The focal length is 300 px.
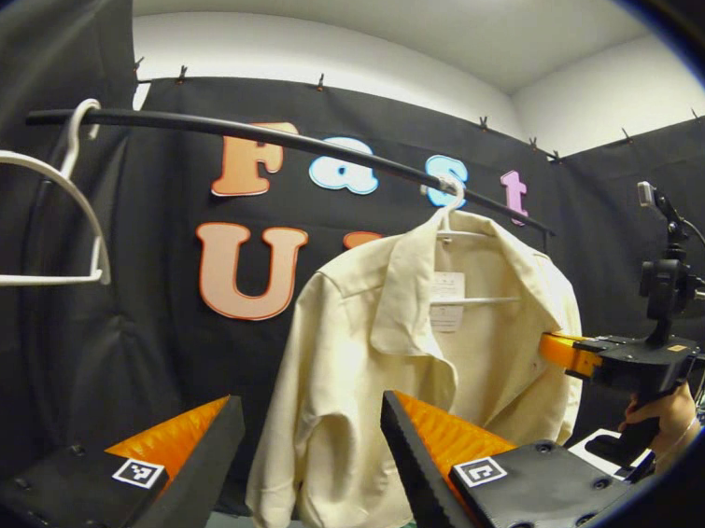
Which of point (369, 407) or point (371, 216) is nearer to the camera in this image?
point (369, 407)

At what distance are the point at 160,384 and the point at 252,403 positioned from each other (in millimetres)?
317

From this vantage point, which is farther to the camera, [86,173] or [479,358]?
[86,173]

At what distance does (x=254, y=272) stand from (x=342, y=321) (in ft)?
1.81

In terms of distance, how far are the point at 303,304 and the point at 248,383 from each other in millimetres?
634

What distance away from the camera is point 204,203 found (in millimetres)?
814

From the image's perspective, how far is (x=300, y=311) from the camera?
40.5 centimetres

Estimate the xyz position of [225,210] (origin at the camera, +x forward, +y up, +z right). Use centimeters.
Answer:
(82.4, 18.5, -37.8)

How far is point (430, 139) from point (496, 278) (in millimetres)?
955

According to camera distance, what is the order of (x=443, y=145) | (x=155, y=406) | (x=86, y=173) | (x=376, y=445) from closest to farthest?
(x=376, y=445) < (x=86, y=173) < (x=155, y=406) < (x=443, y=145)

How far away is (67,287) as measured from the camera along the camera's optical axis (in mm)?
475

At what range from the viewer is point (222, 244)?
2.643 feet

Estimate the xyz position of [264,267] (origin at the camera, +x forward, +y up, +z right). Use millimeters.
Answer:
(848, -11, -257)

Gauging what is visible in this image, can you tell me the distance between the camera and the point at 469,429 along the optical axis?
10.2cm

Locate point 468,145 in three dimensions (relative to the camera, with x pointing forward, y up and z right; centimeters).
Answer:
(113.6, 57.1, 51.8)

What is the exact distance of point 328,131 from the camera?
1004 millimetres

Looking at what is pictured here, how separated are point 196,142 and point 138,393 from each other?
95.5 centimetres

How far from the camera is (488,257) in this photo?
38.1 centimetres

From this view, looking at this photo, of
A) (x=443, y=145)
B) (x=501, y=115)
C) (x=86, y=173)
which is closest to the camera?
(x=86, y=173)

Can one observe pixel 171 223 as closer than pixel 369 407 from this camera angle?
No

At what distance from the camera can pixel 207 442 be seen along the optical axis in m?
0.09

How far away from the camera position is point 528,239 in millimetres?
1068

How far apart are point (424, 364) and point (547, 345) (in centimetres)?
16.0
